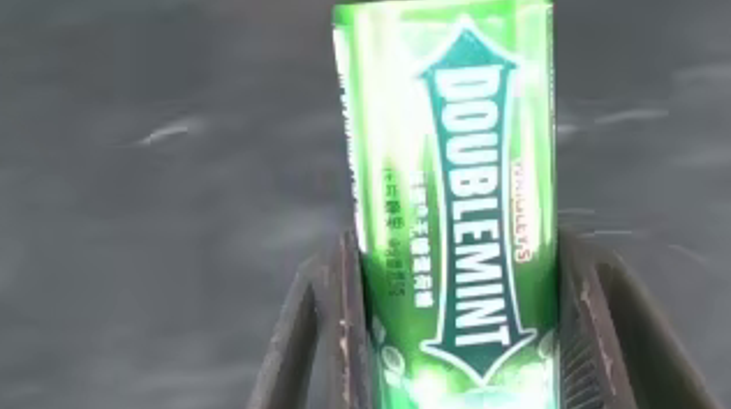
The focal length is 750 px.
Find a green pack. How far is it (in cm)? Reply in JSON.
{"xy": [442, 56], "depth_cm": 9.8}
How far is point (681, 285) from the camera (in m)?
0.19
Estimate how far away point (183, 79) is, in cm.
14.7
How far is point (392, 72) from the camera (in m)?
0.10
